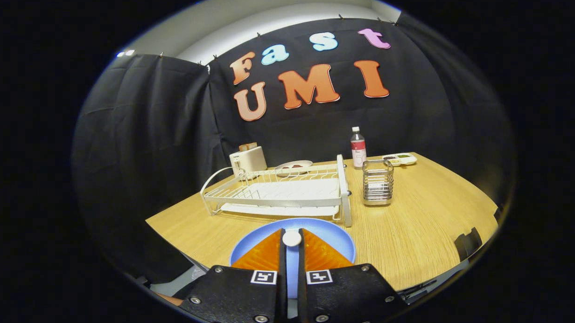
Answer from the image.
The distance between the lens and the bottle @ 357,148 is 55.6cm.
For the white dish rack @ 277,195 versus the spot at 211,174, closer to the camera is the white dish rack @ 277,195.
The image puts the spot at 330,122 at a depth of 83.7cm.
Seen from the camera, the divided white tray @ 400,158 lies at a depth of 53.9cm.
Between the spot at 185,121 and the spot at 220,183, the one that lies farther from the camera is the spot at 185,121.
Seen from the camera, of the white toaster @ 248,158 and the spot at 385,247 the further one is the white toaster @ 248,158.
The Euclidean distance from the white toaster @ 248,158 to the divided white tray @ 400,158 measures 70.5cm.
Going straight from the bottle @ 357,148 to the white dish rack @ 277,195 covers 36.8cm.
